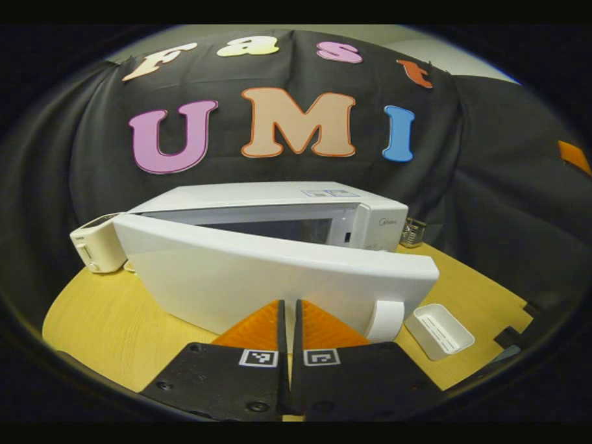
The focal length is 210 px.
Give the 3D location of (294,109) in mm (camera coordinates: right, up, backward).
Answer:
(-3, 381, -533)

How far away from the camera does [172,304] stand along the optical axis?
234mm

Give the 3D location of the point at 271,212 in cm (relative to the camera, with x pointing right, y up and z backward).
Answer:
(-3.2, 1.4, -27.4)

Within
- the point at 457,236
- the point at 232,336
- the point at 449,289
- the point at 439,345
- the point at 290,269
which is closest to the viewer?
the point at 232,336

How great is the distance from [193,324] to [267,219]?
0.732 feet

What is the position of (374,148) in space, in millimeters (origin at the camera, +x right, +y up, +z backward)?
(276, 291, -647)

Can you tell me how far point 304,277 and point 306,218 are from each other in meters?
0.159

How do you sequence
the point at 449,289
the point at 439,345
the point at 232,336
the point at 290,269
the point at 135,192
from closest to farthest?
1. the point at 232,336
2. the point at 290,269
3. the point at 439,345
4. the point at 449,289
5. the point at 135,192

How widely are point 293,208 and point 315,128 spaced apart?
0.430 m

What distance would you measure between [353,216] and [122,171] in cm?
68.3

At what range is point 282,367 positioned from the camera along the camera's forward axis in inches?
2.60

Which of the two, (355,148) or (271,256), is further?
(355,148)

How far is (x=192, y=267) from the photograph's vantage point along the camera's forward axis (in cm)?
16.6

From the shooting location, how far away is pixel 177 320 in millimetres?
279

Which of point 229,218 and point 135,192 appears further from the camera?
point 135,192

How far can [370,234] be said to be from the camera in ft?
0.983

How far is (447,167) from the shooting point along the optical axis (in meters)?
0.708

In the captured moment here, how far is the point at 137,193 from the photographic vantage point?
20.29 inches

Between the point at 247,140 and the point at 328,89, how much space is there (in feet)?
1.047

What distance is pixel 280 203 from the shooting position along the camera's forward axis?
27.3 cm

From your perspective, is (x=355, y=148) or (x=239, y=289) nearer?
(x=239, y=289)

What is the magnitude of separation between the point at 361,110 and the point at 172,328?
820mm

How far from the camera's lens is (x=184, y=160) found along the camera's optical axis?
519 mm
